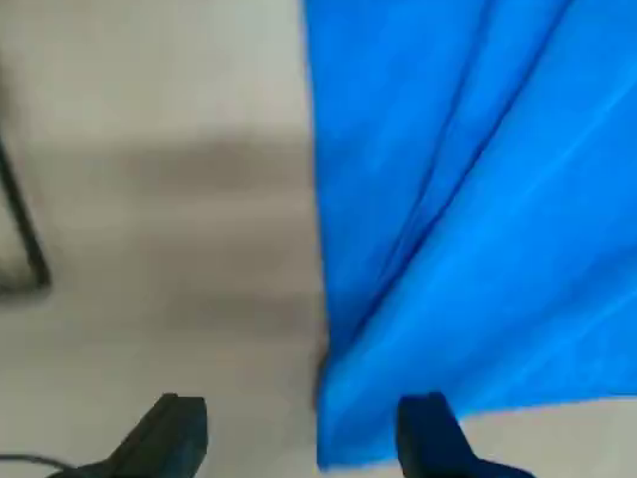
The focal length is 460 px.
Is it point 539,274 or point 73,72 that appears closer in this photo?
point 73,72

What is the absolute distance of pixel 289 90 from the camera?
25.5 centimetres

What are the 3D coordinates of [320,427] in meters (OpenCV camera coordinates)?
(0.002, 0.133, 0.321)

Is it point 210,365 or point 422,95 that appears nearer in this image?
point 422,95

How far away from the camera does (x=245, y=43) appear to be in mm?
247

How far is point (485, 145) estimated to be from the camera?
0.27 meters

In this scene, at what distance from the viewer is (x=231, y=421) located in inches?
12.75

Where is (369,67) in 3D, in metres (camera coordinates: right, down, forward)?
(0.028, -0.092, 0.251)

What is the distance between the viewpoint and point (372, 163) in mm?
267

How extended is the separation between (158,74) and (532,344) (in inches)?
11.49

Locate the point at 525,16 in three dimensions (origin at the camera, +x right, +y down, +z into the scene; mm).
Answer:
(110, -119, 246)

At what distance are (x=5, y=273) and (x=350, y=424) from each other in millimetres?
240

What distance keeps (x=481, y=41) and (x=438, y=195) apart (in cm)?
8.6

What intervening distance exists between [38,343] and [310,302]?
173mm

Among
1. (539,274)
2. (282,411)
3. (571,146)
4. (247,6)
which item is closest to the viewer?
(247,6)

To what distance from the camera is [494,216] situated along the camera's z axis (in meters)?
0.28

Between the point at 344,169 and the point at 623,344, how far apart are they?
0.24 m

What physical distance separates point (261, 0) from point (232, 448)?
0.956ft

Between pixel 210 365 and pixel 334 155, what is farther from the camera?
pixel 210 365

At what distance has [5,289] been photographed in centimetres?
27.7

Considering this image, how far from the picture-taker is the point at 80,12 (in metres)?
0.24

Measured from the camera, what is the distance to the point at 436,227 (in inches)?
11.02

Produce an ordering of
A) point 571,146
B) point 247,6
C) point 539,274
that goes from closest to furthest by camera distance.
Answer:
point 247,6, point 571,146, point 539,274
